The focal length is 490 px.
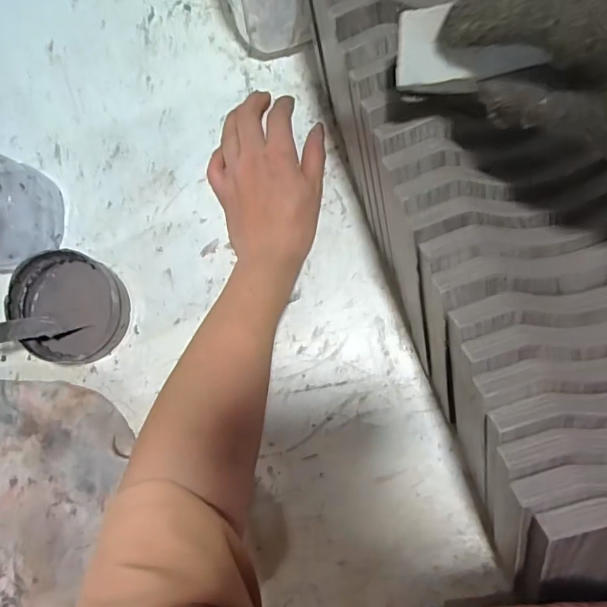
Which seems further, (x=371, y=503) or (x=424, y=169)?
(x=371, y=503)

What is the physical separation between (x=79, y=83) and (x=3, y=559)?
0.43 m

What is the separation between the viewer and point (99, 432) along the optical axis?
1.227ft

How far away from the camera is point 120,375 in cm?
41.5

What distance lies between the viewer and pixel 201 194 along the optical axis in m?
0.43

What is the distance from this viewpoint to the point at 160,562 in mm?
204

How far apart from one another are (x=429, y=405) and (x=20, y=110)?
0.46 metres

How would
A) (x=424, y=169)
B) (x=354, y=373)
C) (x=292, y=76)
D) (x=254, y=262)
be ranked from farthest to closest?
(x=292, y=76) > (x=354, y=373) > (x=254, y=262) > (x=424, y=169)

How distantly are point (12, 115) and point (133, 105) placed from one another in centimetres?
12.1

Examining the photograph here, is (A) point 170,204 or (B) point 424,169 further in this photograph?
(A) point 170,204

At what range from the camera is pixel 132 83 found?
0.46 m

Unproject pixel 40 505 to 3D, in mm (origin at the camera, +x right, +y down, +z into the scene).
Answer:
(-223, 171, 381)

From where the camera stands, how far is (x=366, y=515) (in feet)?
1.25

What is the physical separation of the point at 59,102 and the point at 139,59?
8.6 cm

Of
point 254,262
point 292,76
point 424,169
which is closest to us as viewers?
point 424,169

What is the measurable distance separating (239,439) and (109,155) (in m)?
0.31

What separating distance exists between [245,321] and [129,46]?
12.16 inches

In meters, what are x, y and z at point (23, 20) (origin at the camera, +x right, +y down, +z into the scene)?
(-0.274, -0.274, 0.474)

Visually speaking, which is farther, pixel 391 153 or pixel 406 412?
pixel 406 412

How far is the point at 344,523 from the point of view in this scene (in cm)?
38.1

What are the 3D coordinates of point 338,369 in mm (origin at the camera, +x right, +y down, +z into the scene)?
(28, 55, 401)

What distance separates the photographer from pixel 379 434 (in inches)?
15.37

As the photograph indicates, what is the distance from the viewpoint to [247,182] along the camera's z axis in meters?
0.39
